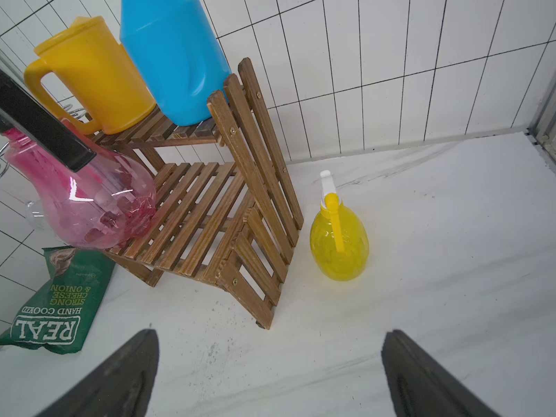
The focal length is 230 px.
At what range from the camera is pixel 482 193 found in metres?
0.411

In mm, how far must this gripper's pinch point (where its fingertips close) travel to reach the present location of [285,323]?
302

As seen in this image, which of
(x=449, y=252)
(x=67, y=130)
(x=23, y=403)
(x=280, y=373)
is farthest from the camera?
(x=23, y=403)

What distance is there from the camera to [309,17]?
0.432 metres

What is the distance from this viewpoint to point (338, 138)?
0.598 meters

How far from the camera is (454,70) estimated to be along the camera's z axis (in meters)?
0.447

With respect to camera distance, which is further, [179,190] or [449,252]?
[179,190]

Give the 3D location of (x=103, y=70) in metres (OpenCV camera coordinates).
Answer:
(-0.237, -0.174, 0.308)

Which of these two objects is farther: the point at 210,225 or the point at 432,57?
the point at 432,57

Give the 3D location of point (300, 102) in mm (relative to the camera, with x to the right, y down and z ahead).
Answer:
(52, -231, 549)

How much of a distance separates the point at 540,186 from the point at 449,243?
175 mm

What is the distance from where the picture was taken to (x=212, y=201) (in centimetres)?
38.1

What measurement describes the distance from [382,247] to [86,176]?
17.82 inches

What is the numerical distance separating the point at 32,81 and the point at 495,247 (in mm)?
670

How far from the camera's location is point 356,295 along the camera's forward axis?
366 mm

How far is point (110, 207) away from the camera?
319 millimetres

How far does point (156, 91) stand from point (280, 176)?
20.1 centimetres

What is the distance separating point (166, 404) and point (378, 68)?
66.4 centimetres

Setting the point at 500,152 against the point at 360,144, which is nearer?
the point at 500,152

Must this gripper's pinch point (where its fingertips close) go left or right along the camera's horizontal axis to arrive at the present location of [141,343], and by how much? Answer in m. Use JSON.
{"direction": "left", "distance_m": 0.047}

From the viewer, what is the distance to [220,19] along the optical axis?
18.00 inches

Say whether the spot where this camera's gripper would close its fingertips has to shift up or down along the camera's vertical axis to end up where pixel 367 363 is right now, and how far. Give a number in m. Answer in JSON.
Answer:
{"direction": "down", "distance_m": 0.139}

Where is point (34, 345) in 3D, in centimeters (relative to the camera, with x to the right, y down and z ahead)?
(-49.4, 26.0, 45.5)

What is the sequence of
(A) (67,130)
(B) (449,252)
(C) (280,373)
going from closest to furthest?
(A) (67,130) < (C) (280,373) < (B) (449,252)

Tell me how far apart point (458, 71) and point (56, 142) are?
627 mm

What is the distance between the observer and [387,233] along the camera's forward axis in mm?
416

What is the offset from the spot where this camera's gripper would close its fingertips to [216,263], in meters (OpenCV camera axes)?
(-0.076, 0.014, 0.199)
